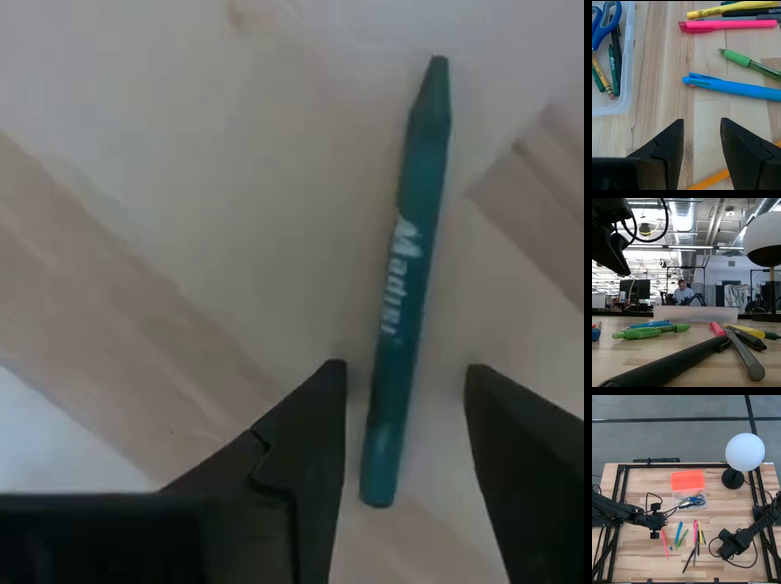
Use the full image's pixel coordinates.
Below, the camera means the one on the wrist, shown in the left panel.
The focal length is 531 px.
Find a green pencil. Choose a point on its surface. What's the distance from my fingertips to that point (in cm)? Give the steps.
Where the fingertips would meet: at (409, 387), depth: about 10.9 cm
Green pencil: at (401, 292), depth: about 9.8 cm
Ahead = object depth - fingertip depth = 9.8 - 10.9 = -1.1 cm
Right of the fingertips: about -0.3 cm
Down from the fingertips: about -1.9 cm
Straight-line distance = sqrt(ahead^2 + right^2 + down^2) = sqrt((-1.1)^2 + (-0.3)^2 + (-1.9)^2) = 2.2 cm
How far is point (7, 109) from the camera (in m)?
0.09
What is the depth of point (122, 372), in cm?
10.7
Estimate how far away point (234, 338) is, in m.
0.10
